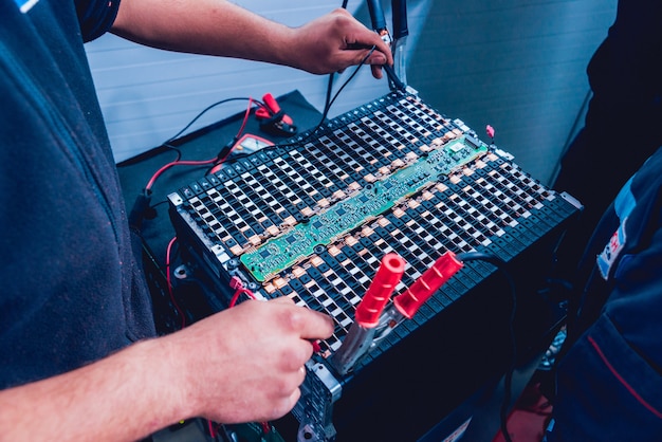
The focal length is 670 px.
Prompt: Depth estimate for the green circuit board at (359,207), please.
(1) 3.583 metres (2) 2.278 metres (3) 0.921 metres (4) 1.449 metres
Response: 3

